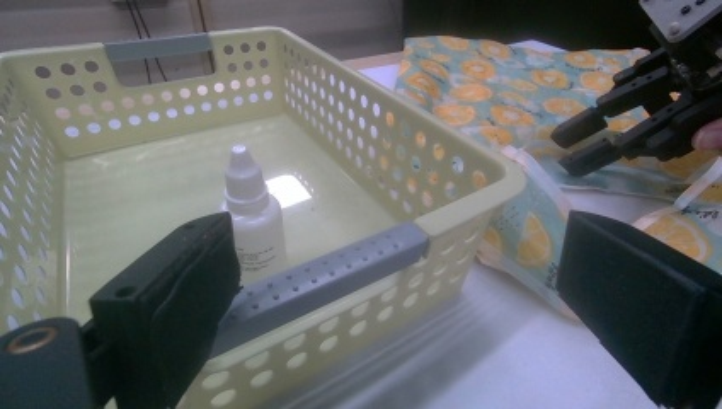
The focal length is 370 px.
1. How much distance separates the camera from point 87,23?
113.5cm
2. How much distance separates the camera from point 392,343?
19.6cm
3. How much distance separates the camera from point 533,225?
21.8cm
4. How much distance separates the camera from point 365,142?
26.4cm
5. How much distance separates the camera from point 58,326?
5.6cm
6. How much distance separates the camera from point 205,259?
7.5cm
